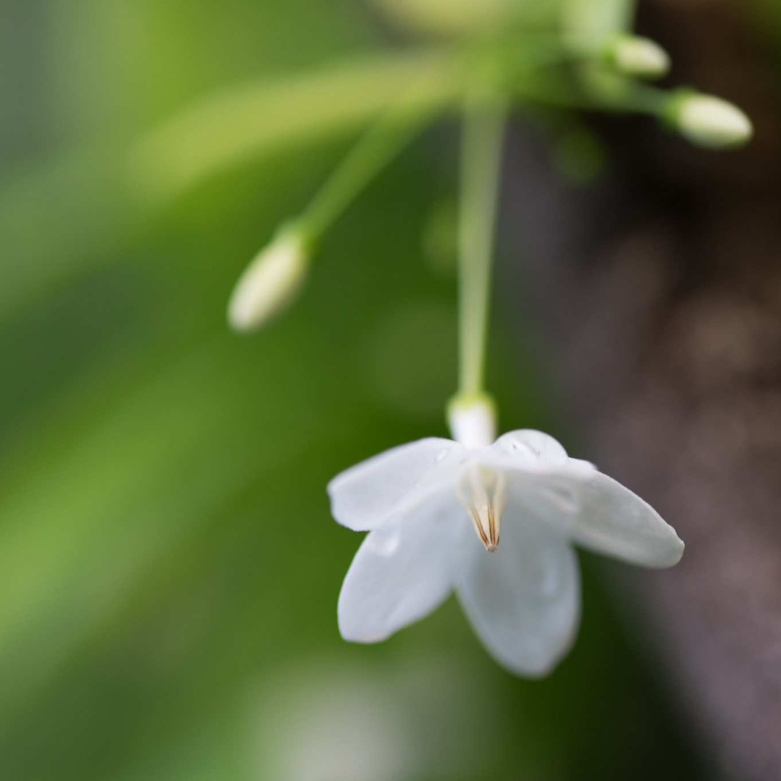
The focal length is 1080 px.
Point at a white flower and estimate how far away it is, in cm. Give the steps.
Position in the image: (486, 539)
Edges: (345, 524), (679, 539)
Apparent size = sqrt((679 - 345)**2 + (539 - 524)**2) = 334 px
Real size ~ 1.7 cm
Depth = focal length * real size / apparent size = 1080 * 1.7 / 334 = 5.5 cm
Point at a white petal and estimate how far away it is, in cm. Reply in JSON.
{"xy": [523, 596], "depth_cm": 5.8}
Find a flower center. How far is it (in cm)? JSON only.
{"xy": [483, 501], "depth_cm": 5.6}
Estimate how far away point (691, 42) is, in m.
0.086
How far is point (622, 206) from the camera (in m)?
0.086
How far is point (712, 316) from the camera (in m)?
0.079
